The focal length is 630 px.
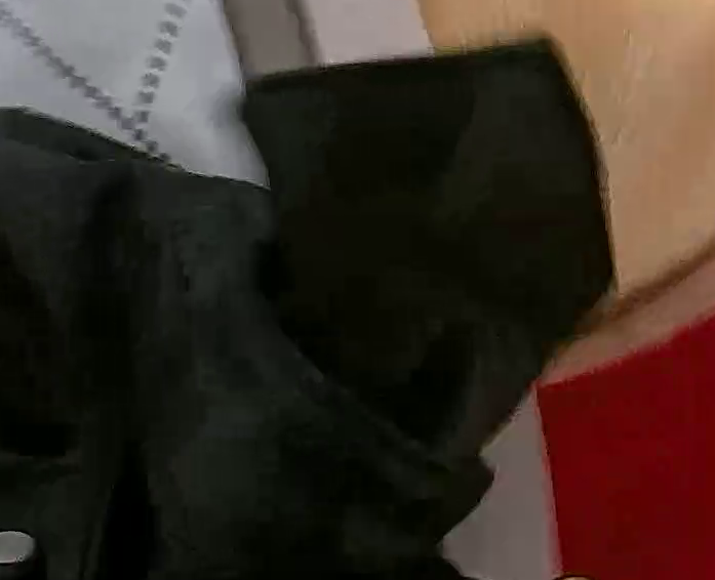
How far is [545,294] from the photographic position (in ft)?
0.394

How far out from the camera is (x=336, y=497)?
107 millimetres

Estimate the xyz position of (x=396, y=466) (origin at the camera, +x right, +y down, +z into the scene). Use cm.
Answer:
(0.8, 3.1, 10.9)

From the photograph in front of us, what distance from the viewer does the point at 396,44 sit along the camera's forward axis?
0.440ft

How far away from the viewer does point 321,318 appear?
115 millimetres

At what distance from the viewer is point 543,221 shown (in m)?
0.118

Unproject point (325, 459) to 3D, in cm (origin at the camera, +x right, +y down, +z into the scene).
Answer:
(-0.5, 2.9, 10.7)

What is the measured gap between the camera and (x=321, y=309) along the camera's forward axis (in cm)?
11.5

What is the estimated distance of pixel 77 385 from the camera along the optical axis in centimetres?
11.9

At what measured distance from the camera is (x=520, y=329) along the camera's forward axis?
11.8 centimetres

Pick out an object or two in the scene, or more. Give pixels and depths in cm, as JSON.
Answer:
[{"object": "black jacket", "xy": [34, 307], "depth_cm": 11.9}]
